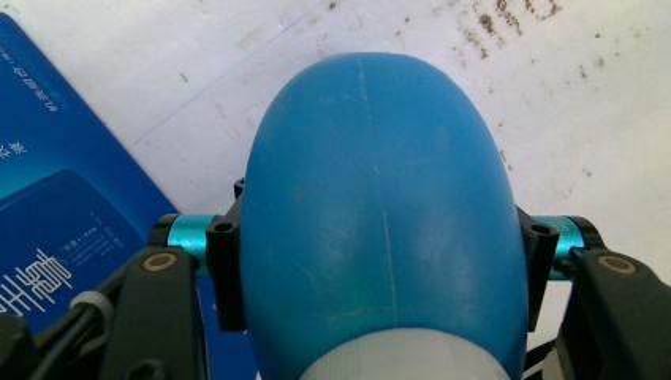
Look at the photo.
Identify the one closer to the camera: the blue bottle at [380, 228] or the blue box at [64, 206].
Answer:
blue bottle
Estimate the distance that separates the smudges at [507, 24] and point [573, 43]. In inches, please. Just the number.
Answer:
1.6
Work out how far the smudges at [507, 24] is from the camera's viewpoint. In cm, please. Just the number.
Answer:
19.1
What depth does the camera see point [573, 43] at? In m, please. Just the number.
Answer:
0.195
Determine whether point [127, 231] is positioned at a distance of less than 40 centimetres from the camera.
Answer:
Yes.
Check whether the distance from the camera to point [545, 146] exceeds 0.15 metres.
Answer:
Yes.
